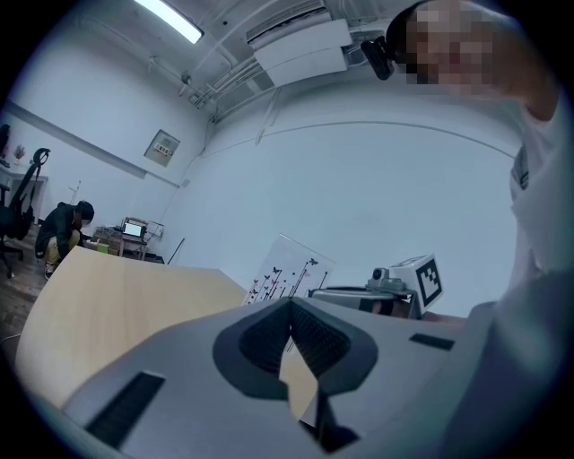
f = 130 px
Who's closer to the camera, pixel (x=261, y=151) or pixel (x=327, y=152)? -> pixel (x=327, y=152)
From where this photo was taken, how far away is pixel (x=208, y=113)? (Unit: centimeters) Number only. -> 192.0
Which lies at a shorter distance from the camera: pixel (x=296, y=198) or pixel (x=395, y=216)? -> pixel (x=395, y=216)
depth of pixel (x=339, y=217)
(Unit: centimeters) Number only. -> 68.2
